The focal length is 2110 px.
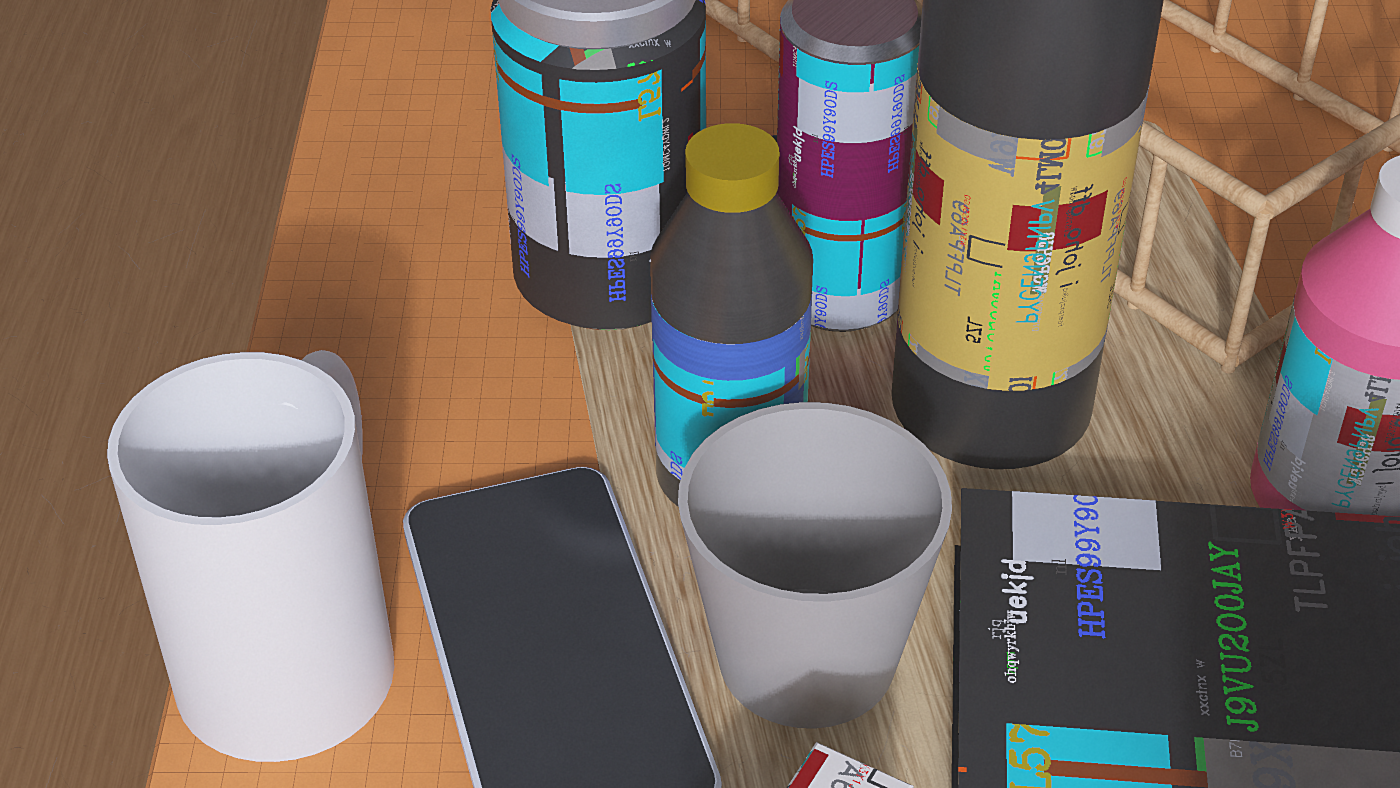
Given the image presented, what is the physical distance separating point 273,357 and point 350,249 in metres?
0.219

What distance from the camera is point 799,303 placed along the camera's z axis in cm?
69.9

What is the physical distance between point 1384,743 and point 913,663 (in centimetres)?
15.2

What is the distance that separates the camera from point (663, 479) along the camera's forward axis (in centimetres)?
76.1

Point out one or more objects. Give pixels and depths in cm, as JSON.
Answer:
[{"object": "can", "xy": [848, 148], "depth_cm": 76.1}, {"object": "bottle", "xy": [726, 297], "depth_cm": 68.4}]

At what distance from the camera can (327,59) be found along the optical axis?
96.5 centimetres

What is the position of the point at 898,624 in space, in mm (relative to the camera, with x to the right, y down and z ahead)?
(62, 72, 656)

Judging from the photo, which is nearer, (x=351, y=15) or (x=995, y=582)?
(x=995, y=582)

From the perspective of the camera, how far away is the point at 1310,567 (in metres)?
0.699

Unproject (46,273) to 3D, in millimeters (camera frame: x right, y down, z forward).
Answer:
(-598, -110, 1933)

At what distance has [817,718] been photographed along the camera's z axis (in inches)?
26.93

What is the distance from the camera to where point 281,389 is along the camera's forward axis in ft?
2.171

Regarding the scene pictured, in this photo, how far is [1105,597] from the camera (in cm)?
69.0

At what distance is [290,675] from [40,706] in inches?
39.37

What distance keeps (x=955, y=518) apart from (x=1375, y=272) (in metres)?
0.170

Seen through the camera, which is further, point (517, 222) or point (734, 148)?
point (517, 222)

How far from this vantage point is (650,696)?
68.9 centimetres
